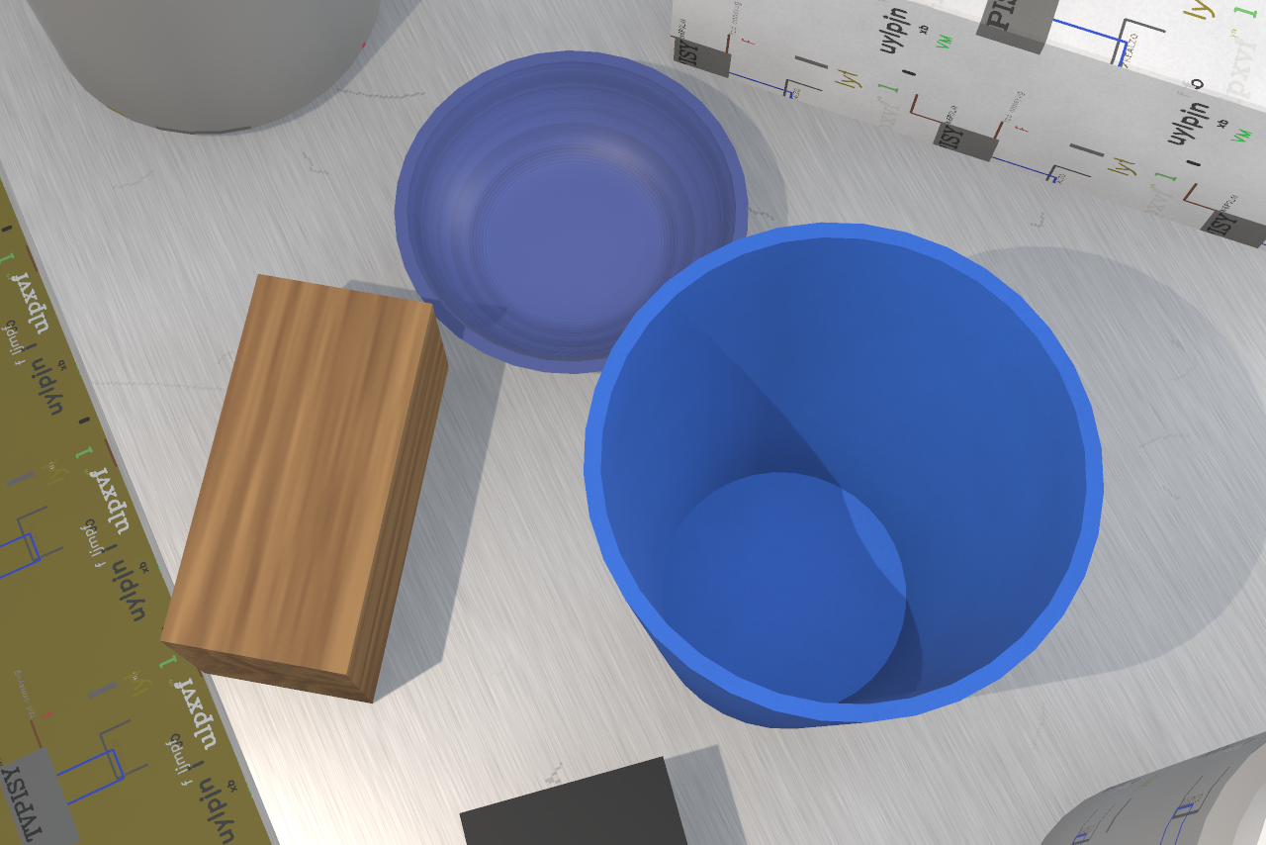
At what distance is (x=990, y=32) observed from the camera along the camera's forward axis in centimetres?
37.9

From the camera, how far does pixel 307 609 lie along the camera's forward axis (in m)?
0.354

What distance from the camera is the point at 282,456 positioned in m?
0.364

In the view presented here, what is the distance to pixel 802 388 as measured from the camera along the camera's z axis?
36.1 cm

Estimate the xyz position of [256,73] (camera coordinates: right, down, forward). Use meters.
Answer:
(-0.090, -0.084, 0.404)

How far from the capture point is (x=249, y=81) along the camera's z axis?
1.333 ft

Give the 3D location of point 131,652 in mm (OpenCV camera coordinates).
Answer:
(-364, 167, 1223)

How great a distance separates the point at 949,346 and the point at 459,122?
14.8 centimetres

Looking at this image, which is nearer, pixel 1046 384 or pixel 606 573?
pixel 1046 384

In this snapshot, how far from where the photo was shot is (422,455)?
39.8cm

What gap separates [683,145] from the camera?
417 millimetres

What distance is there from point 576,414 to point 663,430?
7.0 centimetres

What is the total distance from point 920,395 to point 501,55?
0.525 feet

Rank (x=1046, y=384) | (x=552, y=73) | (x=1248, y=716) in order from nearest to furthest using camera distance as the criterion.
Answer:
(x=1046, y=384), (x=1248, y=716), (x=552, y=73)

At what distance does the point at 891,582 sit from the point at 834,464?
3.1 cm

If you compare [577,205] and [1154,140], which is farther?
[577,205]

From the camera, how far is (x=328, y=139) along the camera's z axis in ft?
1.418
